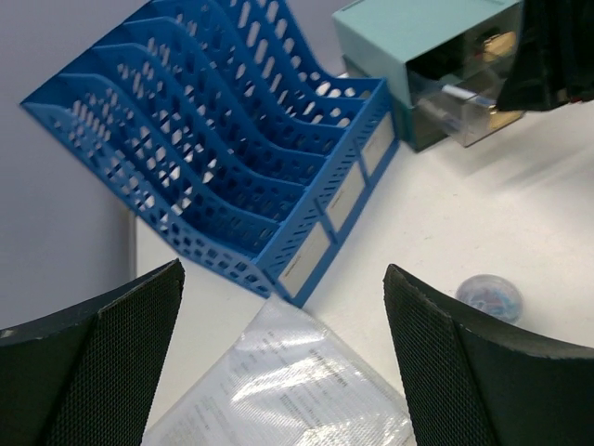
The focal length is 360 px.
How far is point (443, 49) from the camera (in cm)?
46.9
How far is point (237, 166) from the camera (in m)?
0.469
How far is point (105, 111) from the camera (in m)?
0.417
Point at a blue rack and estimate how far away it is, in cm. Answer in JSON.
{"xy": [269, 200], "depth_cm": 49.9}
